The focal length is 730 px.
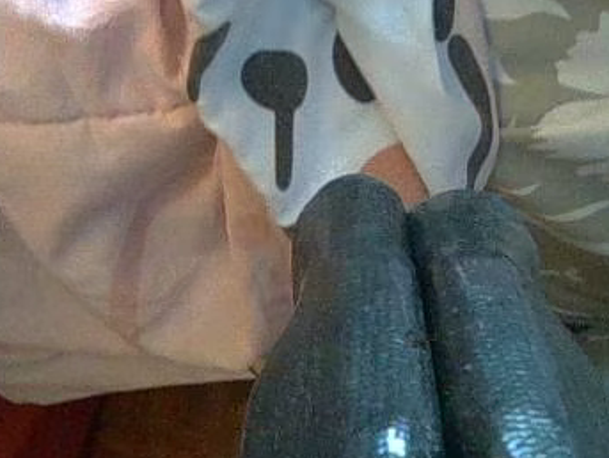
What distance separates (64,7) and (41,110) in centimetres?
3.4

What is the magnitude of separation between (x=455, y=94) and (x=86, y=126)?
0.116 m

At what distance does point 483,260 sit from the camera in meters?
0.073

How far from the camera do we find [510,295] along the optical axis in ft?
0.221

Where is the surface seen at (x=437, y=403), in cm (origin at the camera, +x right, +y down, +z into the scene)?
(1.1, 1.5, 6.1)

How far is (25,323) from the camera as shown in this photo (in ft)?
1.145

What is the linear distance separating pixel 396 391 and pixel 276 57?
0.467 feet

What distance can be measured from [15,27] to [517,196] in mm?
183

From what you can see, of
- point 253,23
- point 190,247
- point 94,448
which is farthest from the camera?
point 94,448

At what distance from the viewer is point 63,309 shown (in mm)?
333

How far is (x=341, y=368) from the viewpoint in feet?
0.201

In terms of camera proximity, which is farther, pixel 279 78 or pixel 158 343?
pixel 158 343

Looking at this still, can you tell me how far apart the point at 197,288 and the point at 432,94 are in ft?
0.398

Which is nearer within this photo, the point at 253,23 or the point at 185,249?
the point at 253,23

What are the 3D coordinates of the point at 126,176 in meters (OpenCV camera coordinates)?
(-0.058, -0.017, 0.239)

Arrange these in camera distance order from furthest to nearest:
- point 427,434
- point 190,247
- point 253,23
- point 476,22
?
point 190,247 > point 476,22 > point 253,23 > point 427,434

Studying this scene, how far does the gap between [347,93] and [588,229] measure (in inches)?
5.47

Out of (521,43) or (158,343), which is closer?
(521,43)

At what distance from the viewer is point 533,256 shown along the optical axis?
0.080 m

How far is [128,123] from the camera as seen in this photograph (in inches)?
8.88

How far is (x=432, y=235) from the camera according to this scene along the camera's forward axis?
0.268 ft

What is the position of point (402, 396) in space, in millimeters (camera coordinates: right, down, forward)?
(8, 14, 59)

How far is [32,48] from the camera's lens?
21.6 cm
